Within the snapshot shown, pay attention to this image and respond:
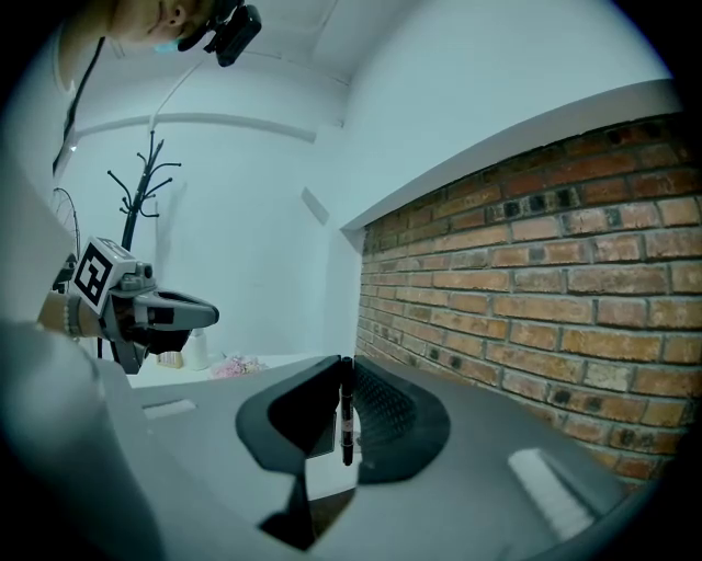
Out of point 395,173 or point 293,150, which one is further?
point 293,150

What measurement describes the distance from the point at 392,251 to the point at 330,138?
2.693 feet

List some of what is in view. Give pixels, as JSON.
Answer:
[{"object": "slim black pen", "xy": [348, 422]}]

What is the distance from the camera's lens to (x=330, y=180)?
0.844 meters

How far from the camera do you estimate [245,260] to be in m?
0.784

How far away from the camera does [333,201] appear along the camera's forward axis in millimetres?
851

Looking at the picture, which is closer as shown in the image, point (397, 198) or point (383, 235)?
point (397, 198)

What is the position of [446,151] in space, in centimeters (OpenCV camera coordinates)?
(22.2, -29.1, 29.9)

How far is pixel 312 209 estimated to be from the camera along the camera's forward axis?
91.8cm

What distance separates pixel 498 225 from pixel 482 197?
9.4 centimetres

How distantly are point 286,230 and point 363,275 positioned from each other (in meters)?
0.494

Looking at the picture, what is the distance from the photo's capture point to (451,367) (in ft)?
1.281

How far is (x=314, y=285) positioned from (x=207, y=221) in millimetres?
688

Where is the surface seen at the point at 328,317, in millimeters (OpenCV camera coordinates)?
(-116, 206, 828)

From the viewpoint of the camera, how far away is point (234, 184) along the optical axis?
2.434 ft

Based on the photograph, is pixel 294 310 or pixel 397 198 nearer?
pixel 397 198

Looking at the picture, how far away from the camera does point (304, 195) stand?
0.860 meters

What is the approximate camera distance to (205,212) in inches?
26.94
